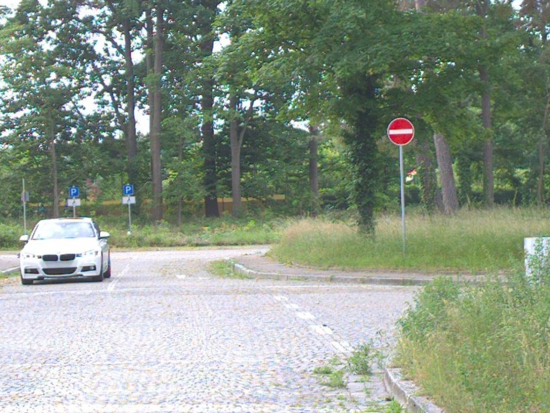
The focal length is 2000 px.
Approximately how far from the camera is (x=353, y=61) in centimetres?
4590

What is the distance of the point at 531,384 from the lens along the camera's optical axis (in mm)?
13752

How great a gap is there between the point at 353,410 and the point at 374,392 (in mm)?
1372

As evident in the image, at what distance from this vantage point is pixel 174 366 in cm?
1865

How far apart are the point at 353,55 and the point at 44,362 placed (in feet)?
90.7

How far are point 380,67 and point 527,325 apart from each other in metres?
31.1

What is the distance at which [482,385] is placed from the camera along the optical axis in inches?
540

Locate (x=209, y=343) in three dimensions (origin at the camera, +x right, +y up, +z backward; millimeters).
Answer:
(-718, -1486, -21873)

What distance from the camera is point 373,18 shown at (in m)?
45.5

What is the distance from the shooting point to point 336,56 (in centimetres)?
4709

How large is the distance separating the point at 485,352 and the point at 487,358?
6cm

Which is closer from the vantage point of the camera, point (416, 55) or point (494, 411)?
point (494, 411)

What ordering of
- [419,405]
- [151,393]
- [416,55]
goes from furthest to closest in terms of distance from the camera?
[416,55], [151,393], [419,405]

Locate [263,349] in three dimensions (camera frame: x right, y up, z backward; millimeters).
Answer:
(-126, -1487, -20905)

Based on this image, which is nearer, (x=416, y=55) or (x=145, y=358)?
(x=145, y=358)

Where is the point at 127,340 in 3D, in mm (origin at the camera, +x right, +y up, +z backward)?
(-1669, -1500, -22476)

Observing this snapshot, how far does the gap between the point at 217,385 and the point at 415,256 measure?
89.1 ft

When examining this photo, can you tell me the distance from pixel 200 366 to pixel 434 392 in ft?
13.2

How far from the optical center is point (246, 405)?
50.1 ft

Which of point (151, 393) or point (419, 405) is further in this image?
point (151, 393)

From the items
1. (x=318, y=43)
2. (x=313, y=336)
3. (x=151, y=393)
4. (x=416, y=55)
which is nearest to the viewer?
(x=151, y=393)

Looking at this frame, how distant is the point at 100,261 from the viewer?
4325 centimetres

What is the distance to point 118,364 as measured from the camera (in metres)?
19.2
